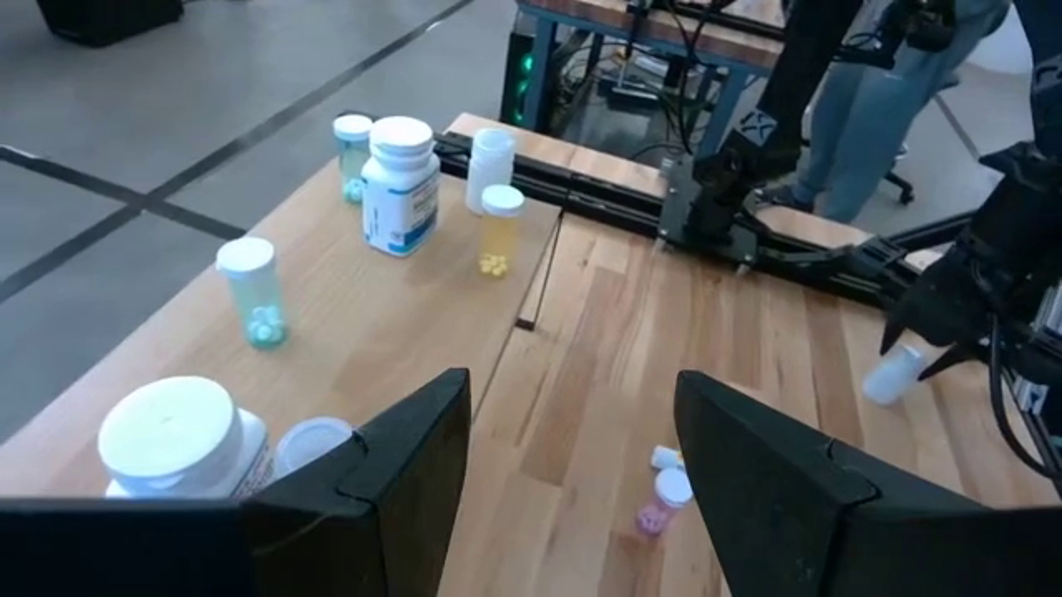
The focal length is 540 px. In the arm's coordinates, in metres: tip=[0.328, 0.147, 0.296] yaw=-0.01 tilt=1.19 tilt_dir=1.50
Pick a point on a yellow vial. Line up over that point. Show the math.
Yellow vial: at (496, 232)
Spot straight below the gripper: below the picture
Error right in the picture ≈ -0.017 m
Error up in the picture ≈ 0.231 m
Picture right, in the arm's axes = (cos(yaw), sin(yaw)) = (cos(-0.01), sin(-0.01)) = (1.000, -0.010)
Picture up, in the arm's axes = (-sin(yaw), cos(yaw)) = (0.010, 1.000)
Move = error right × picture right + error up × picture up = -0.017 × (1.000, -0.010) + 0.231 × (0.010, 1.000) = (-0.015, 0.231) m
New position = tip + move = (0.328, 0.147) + (-0.015, 0.231) = (0.313, 0.378) m
Length of the move = √((-0.015)² + 0.231²) = 0.231 m
Lined up before moving (within 0.02 m)? 0.231 ≥ 0.02, so no
